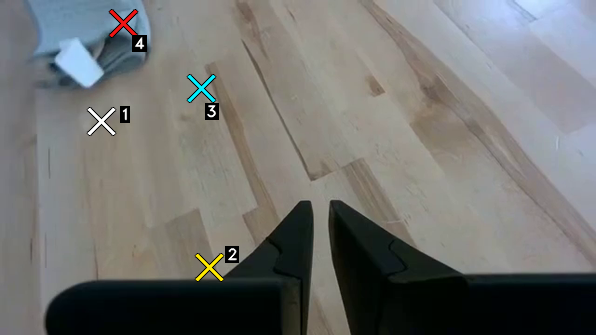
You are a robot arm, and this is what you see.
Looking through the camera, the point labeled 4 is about 30.0 cm away.
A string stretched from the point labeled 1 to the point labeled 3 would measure 10.1 cm.
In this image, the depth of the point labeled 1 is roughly 28.6 cm.
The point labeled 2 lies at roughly 21.5 cm from the camera.
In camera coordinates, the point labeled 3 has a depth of 28.2 cm.
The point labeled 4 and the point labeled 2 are 25.7 cm apart.
